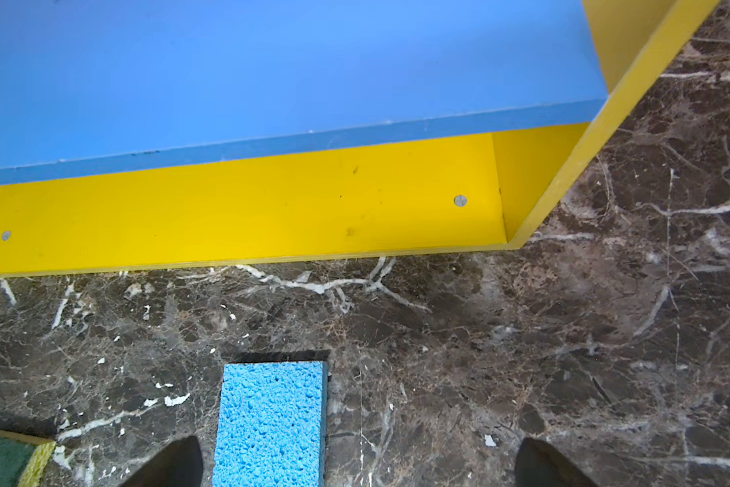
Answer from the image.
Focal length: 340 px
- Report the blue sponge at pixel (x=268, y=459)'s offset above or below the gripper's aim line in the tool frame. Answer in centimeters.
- Down: 12.4 cm.
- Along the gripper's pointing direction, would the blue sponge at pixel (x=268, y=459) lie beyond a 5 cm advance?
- Yes.
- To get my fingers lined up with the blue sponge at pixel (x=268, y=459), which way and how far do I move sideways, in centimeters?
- Left: 5.8 cm.
